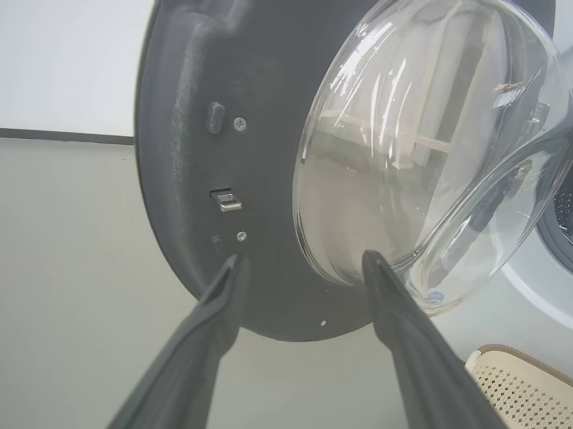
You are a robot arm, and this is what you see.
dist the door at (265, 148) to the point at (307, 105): 0.033 metres.
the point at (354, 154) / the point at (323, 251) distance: 0.075 metres.
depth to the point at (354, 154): 0.167 metres.
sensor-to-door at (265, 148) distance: 0.159 metres.
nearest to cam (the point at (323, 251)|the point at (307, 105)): The point at (307, 105).
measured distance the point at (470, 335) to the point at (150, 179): 0.615 metres.
